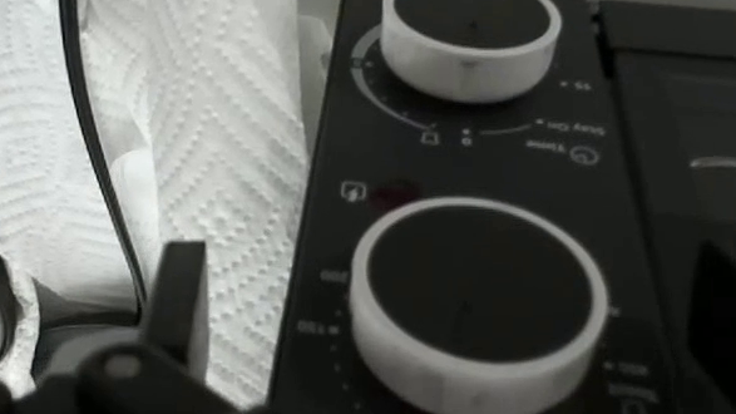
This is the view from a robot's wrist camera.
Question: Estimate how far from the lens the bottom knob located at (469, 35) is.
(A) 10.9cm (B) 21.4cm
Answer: (B)

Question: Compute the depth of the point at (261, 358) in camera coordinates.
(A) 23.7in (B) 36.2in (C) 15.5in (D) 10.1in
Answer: (D)

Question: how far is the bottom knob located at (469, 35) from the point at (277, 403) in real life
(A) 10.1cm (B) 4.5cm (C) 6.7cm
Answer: (A)

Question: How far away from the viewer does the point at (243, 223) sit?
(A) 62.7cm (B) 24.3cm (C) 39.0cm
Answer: (B)

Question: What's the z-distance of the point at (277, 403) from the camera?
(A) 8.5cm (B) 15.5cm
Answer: (B)

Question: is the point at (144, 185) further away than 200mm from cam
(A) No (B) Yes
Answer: (B)

